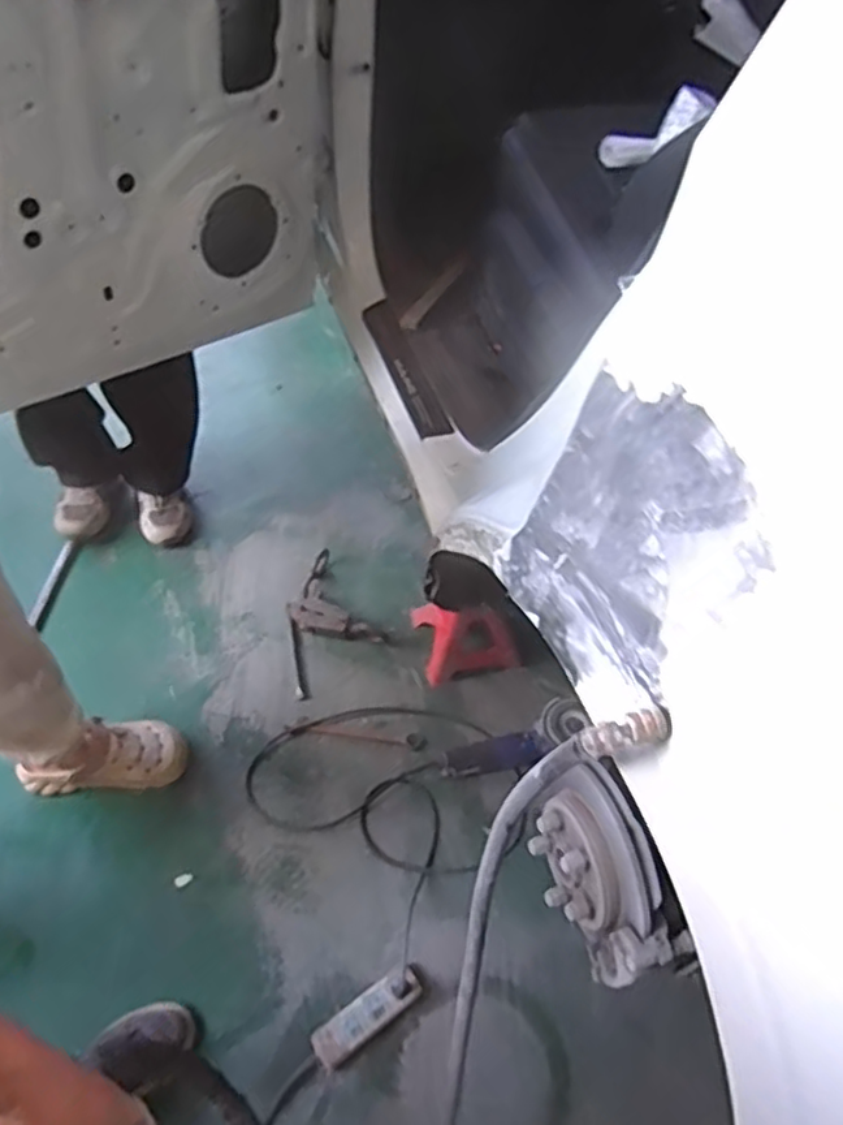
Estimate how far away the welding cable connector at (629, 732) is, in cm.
56.2
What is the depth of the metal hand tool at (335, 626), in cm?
162.4
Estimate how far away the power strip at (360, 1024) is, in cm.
122.3
